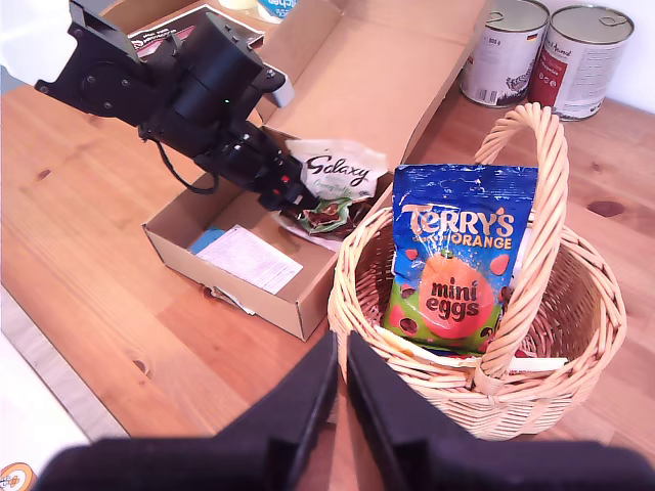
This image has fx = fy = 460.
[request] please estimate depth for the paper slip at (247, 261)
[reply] 52.3 cm
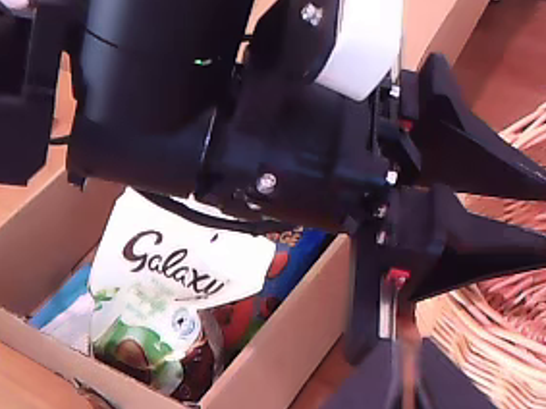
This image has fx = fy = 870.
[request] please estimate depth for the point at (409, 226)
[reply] 31.1 cm
